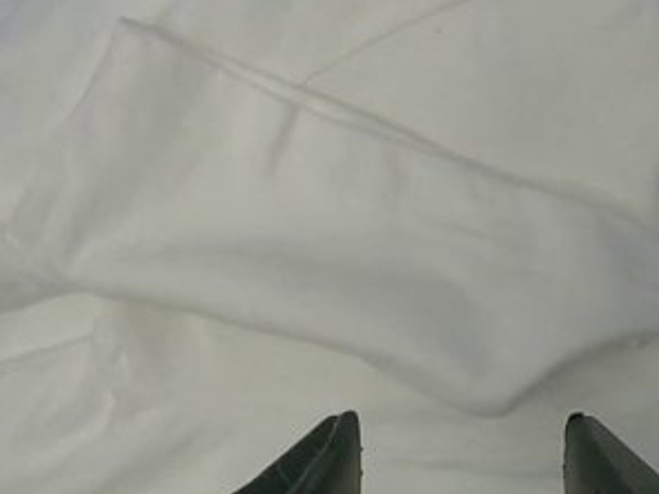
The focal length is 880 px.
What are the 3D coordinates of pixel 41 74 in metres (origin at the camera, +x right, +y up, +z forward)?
(-0.092, 0.055, 0.308)

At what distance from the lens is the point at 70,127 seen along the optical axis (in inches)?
10.54

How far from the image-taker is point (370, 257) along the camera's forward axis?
0.779 ft

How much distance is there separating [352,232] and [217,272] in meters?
0.039

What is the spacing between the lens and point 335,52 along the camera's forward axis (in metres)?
0.257

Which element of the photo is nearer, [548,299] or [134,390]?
[548,299]

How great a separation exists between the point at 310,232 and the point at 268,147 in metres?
0.028

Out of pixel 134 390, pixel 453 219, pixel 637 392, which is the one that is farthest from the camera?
pixel 134 390

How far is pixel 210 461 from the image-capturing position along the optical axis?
281 millimetres

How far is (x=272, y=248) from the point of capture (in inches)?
9.66

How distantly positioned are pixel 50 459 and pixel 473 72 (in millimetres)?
194

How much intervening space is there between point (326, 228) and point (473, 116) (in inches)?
1.97

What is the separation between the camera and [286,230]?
0.247 metres

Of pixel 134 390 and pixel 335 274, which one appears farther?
pixel 134 390

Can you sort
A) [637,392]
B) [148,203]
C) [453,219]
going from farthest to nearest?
1. [148,203]
2. [453,219]
3. [637,392]

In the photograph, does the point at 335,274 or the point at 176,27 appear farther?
the point at 176,27

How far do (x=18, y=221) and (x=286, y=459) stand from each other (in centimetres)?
18.5

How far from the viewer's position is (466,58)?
0.240 meters

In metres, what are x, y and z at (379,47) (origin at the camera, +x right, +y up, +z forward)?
(0.015, 0.055, 0.251)

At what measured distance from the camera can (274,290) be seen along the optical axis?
0.782ft

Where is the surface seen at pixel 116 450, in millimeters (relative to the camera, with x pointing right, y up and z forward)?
(-69, -68, 298)

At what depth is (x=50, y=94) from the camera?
0.307 metres
